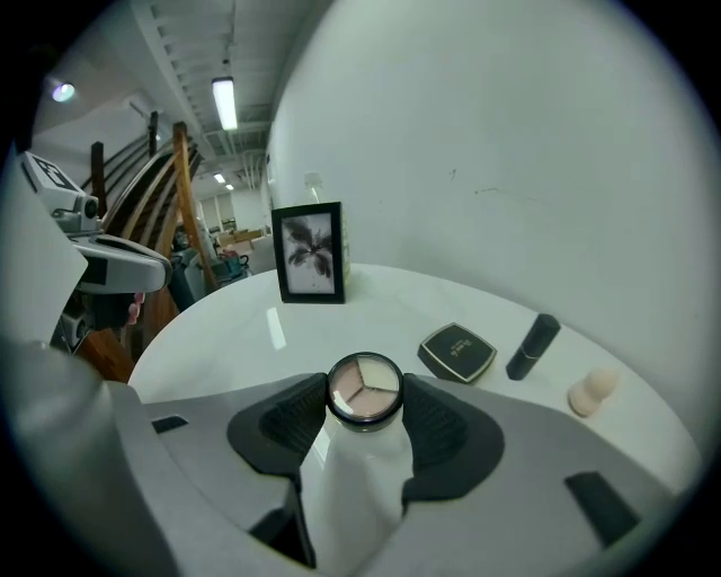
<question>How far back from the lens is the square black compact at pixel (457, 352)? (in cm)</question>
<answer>15.8</answer>
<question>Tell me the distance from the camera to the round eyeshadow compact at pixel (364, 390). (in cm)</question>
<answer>9.8</answer>
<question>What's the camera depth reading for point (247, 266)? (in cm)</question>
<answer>279.0</answer>
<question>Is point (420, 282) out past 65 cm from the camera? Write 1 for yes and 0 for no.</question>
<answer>0</answer>
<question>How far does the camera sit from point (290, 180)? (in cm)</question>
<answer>143.3</answer>
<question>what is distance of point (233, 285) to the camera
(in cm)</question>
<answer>36.8</answer>
